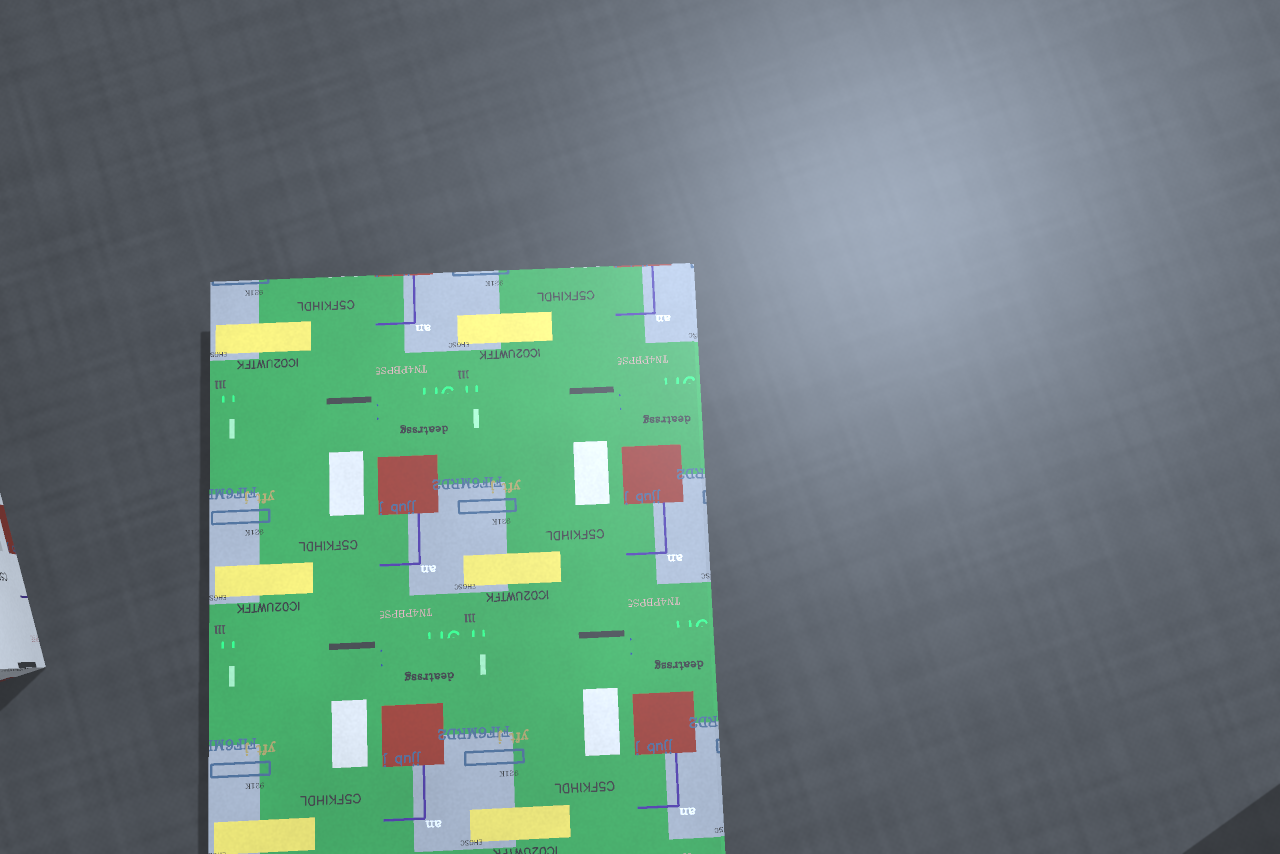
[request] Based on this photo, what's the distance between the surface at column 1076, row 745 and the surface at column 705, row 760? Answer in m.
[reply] 0.098
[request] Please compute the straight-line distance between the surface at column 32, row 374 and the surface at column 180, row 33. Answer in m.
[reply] 0.100
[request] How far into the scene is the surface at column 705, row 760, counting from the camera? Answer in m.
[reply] 0.321
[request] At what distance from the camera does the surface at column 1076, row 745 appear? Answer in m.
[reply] 0.345
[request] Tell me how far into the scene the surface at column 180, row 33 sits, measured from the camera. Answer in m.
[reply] 0.371
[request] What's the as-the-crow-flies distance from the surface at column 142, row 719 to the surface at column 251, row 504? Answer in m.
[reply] 0.065
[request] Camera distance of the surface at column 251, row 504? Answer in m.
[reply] 0.328
